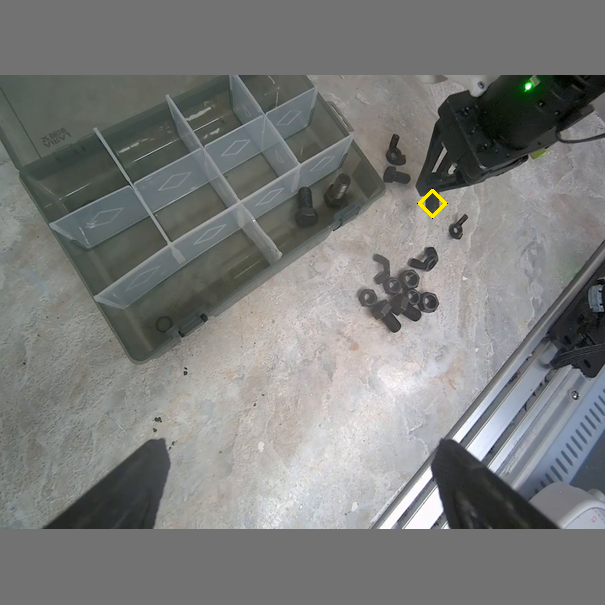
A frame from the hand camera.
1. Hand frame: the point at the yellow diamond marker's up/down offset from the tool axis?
18mm up
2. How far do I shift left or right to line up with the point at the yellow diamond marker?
150mm right
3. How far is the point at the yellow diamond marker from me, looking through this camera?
333mm
